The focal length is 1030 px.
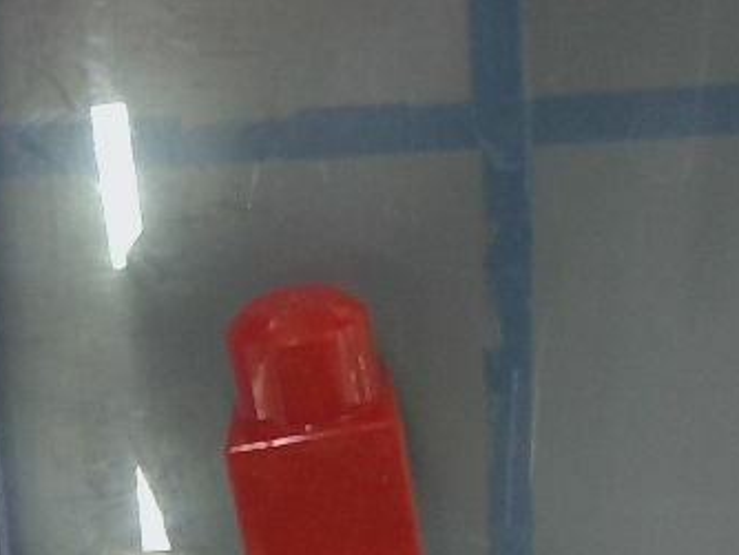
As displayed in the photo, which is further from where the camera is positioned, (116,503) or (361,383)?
(116,503)

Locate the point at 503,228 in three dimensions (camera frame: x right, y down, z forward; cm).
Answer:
(2.7, -1.0, 20.6)

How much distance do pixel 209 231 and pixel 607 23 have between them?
0.09 metres

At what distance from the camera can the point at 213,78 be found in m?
0.19

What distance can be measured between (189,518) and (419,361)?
0.195 feet

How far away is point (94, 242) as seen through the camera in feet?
0.66

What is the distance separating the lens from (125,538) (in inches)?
8.52

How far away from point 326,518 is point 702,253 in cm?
9.4

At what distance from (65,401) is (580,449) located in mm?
108

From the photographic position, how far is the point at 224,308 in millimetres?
205

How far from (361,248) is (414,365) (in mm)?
27

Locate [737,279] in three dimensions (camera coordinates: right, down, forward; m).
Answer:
(0.075, 0.000, 0.212)

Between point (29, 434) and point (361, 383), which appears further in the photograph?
point (29, 434)

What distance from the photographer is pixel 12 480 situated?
211mm

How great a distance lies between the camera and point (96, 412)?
209mm

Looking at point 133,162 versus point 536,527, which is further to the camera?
point 536,527

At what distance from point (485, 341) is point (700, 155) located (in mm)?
56

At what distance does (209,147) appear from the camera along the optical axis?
0.647 feet

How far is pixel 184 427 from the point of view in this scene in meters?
0.21

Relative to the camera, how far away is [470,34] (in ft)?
0.64

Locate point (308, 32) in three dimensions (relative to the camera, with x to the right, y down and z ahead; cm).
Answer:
(-1.1, -4.6, 19.3)
